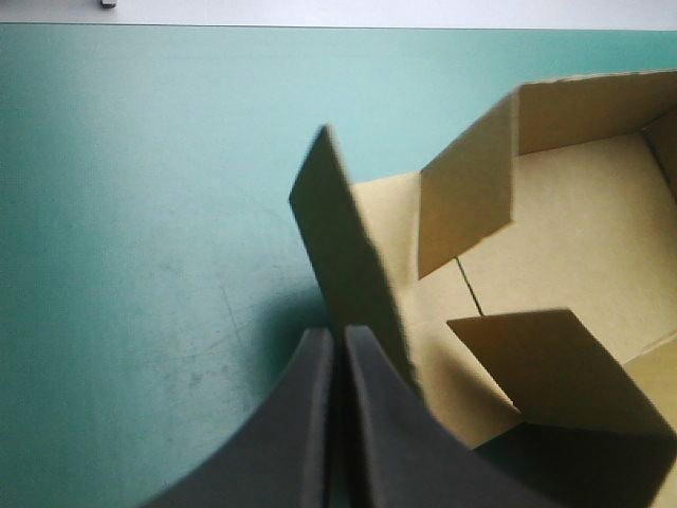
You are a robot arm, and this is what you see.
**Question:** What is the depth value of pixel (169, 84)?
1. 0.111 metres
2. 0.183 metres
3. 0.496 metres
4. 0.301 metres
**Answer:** 3

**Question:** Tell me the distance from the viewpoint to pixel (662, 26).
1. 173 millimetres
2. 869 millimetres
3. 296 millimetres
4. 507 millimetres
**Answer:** 2

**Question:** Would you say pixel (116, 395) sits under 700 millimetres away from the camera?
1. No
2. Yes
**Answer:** 2

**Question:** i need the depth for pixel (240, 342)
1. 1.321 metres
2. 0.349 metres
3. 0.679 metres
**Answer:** 2

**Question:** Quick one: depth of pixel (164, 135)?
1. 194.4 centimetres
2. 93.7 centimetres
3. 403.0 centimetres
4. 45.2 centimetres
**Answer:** 4

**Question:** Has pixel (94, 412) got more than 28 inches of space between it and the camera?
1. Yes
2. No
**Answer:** 2

